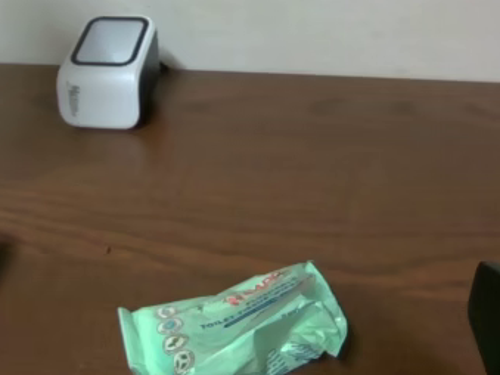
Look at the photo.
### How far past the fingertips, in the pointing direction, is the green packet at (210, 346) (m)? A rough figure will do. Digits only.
0.11

